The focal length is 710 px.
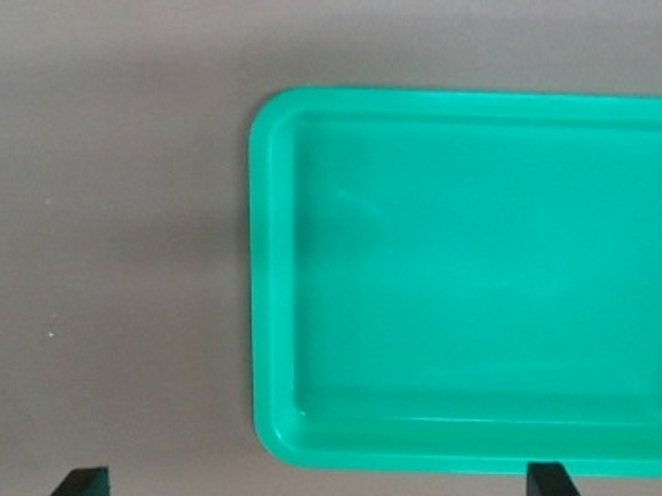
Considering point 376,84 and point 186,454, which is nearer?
point 376,84

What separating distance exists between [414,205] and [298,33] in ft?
0.435

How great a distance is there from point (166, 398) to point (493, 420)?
0.778 feet

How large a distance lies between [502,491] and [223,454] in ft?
0.691

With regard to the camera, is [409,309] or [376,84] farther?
[409,309]

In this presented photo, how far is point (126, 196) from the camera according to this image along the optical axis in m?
0.473

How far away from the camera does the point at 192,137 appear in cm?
45.8

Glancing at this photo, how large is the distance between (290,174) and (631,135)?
220mm

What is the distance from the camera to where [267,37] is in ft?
1.426

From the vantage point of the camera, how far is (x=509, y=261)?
1.550 ft

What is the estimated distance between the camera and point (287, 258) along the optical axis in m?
0.475

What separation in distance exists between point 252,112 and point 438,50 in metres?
0.123

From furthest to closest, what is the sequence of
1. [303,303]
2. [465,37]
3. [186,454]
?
[186,454]
[303,303]
[465,37]

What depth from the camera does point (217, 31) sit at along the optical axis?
436mm

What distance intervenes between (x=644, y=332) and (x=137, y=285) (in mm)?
353

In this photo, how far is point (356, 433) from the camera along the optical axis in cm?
51.0

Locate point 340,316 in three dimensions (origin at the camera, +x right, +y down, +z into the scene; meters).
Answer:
(0.007, 0.047, 0.494)

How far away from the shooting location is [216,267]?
486 mm

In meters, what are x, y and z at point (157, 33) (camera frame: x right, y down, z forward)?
(-0.107, -0.133, 0.438)

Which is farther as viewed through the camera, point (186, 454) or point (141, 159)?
point (186, 454)

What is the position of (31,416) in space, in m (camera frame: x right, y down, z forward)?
(-0.219, 0.124, 0.533)

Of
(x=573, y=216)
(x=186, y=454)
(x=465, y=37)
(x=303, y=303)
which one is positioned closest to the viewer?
(x=465, y=37)

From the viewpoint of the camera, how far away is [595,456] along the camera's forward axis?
0.490 meters
